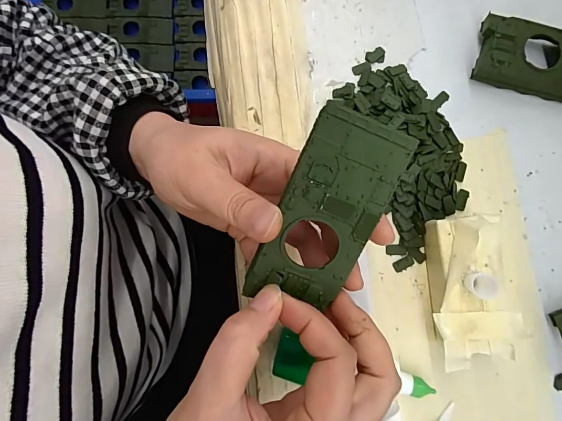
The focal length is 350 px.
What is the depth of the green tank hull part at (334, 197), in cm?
16.7
